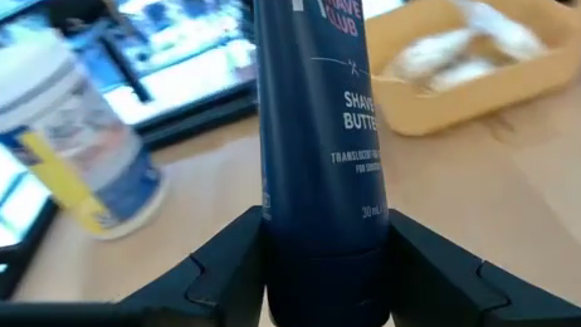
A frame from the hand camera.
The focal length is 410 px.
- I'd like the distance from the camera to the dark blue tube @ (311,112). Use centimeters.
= 8.6
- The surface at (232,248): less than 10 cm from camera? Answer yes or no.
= Yes
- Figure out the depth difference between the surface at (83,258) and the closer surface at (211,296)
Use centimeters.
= 39.0
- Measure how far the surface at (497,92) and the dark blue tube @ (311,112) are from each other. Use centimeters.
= 33.9
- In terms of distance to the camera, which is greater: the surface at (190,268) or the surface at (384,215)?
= surface at (384,215)
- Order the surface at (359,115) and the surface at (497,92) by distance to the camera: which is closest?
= surface at (359,115)
